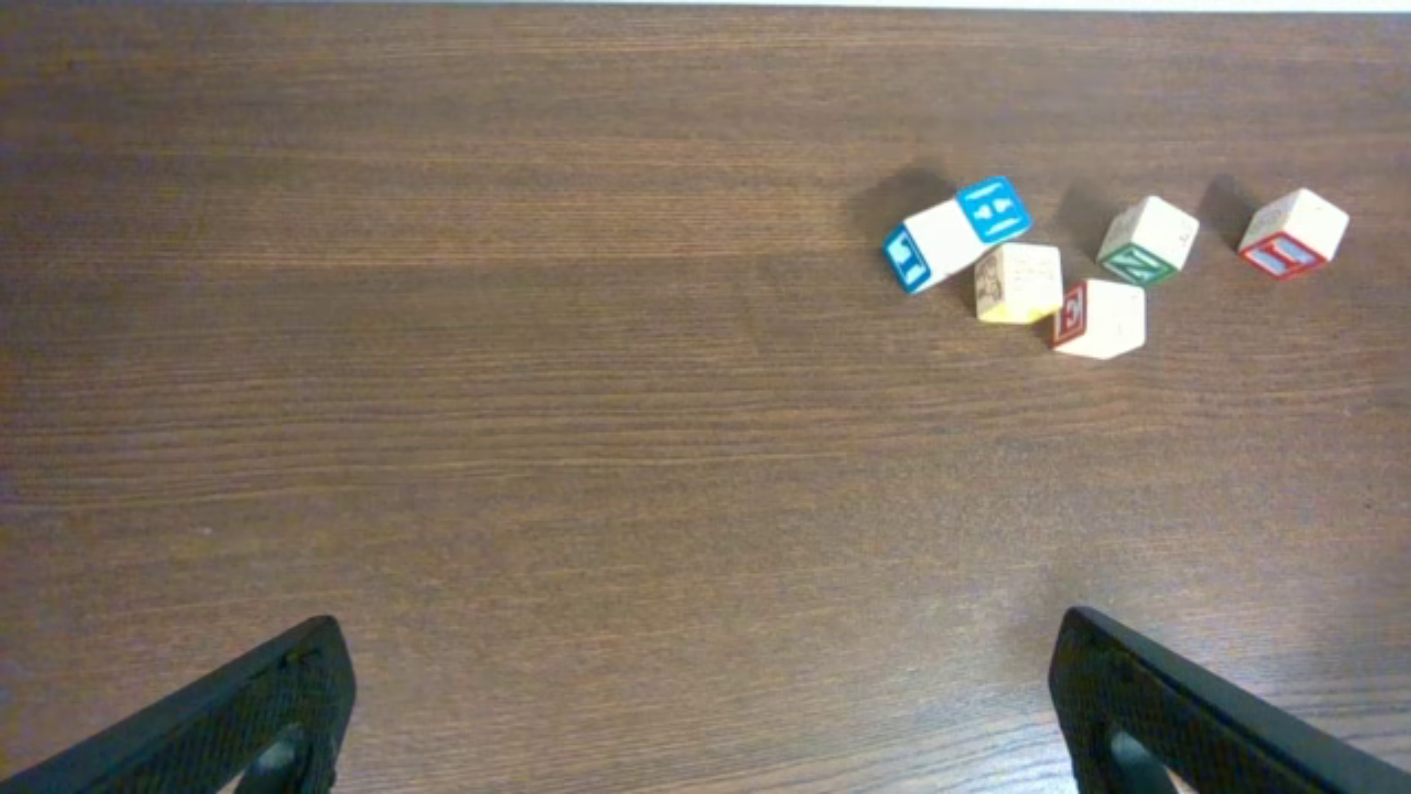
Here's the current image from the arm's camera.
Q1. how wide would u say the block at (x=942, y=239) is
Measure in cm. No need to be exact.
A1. 3 cm

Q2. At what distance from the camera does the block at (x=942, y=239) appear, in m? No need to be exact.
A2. 0.35 m

